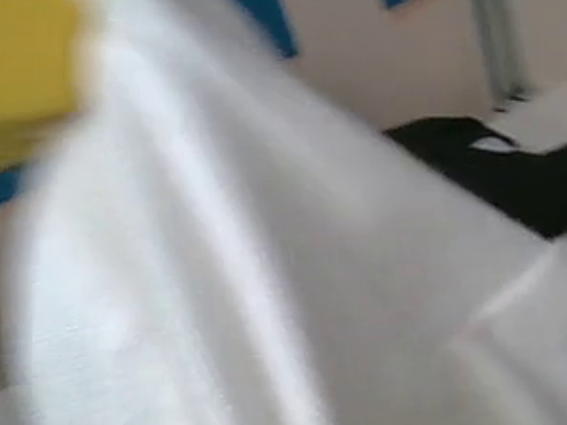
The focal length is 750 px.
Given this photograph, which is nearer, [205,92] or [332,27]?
[205,92]

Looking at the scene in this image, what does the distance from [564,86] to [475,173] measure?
275 mm

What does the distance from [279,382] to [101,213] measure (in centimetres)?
3.1

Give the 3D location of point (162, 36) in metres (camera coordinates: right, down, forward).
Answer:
(-0.015, -0.021, 0.097)

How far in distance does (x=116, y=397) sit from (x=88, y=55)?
0.156 feet

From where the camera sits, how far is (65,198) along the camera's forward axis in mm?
96

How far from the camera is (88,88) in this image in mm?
107

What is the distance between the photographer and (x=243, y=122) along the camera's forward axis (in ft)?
0.302

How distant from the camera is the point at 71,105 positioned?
0.108 metres

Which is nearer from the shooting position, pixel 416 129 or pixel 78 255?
pixel 78 255

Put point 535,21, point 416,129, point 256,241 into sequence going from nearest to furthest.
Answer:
1. point 256,241
2. point 416,129
3. point 535,21

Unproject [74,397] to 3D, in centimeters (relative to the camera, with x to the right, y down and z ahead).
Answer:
(-2.4, 2.2, 8.8)

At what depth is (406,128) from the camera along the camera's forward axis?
74.6 cm

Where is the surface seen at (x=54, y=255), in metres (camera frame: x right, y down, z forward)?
(-0.027, 0.005, 0.093)

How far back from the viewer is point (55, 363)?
0.090m

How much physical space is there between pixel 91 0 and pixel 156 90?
2.1 cm

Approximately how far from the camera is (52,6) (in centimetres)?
10.5

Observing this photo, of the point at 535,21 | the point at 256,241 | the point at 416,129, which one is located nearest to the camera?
the point at 256,241

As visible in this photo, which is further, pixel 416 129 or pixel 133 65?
pixel 416 129

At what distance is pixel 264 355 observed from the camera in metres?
0.077

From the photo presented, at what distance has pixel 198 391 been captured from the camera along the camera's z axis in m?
0.075

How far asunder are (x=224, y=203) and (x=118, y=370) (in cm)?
2.2
